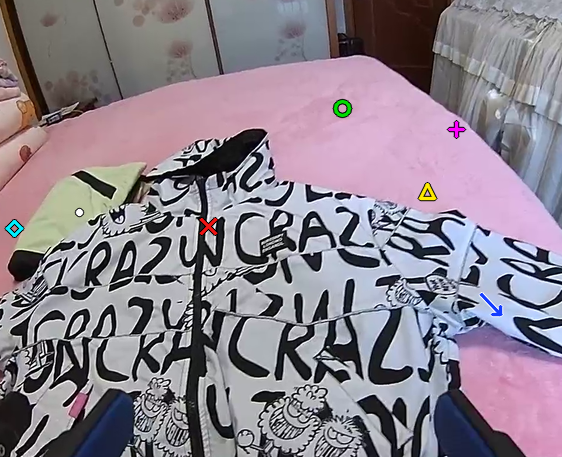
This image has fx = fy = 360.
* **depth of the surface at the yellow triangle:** 0.572 m
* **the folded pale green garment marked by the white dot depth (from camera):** 0.658 m
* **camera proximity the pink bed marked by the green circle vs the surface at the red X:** The surface at the red X
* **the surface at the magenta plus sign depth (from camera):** 0.751 m
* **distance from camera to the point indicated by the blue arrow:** 0.325 m
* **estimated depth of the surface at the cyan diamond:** 0.759 m
